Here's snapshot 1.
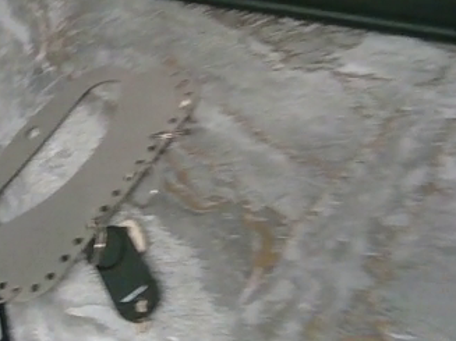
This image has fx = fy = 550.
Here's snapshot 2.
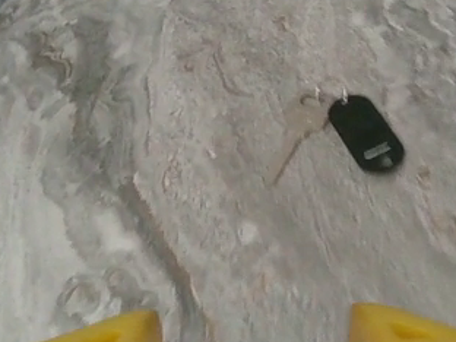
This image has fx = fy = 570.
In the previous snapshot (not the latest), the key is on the left.
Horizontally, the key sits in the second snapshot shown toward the right.
